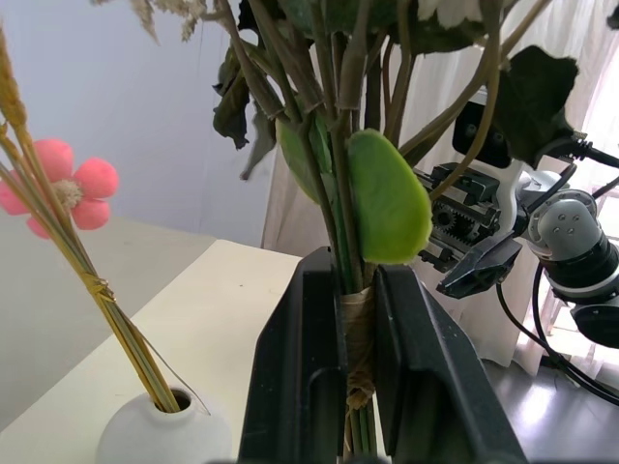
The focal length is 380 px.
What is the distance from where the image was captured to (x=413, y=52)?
0.238 feet

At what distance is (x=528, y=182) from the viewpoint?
272mm

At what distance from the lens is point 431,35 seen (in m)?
0.07

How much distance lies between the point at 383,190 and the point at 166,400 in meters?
0.20

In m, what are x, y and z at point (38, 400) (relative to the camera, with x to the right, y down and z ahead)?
(-0.226, 0.139, 0.314)

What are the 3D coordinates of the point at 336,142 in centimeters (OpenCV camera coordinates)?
(0.5, -1.8, 7.4)

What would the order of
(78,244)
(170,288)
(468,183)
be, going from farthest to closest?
(170,288) > (468,183) > (78,244)

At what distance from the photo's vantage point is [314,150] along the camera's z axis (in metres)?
0.08

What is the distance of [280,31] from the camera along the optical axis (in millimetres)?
73

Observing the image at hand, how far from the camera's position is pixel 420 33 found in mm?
70

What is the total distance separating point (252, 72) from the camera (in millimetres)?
81

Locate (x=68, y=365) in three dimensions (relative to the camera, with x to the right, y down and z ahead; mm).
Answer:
(-229, 125, 357)

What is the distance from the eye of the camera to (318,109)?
0.07 meters

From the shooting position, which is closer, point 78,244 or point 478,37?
point 478,37

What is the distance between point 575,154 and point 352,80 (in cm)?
21.1

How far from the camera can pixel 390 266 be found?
81 mm

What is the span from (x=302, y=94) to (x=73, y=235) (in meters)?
0.15

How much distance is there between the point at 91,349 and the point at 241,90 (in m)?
0.38

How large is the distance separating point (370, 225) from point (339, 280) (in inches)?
0.52

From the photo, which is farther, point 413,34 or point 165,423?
point 165,423

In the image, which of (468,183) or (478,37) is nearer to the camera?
(478,37)

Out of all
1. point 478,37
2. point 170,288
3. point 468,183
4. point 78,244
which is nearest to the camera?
point 478,37

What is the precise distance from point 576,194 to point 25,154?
0.35 meters
